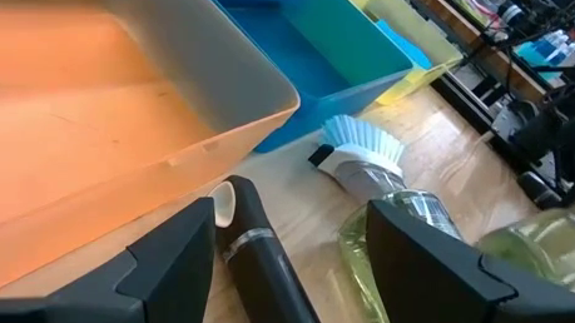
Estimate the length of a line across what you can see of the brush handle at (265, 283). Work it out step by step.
Real size ≈ 3.1 cm
Edges: (239, 296), (293, 270)
Size in the image = sqrt((293 - 239)^2 + (296 - 270)^2) = 60 px
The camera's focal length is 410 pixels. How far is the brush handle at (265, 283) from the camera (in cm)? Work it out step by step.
Distance from the camera = focal length * real size / size in the image = 410 * 3.1 / 60 = 21.2 cm
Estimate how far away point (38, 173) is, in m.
0.20
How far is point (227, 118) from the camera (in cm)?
28.7
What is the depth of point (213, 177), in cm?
25.7
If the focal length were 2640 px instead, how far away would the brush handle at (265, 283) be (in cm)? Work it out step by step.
Distance from the camera = focal length * real size / size in the image = 2640 * 3.1 / 60 = 136.4 cm
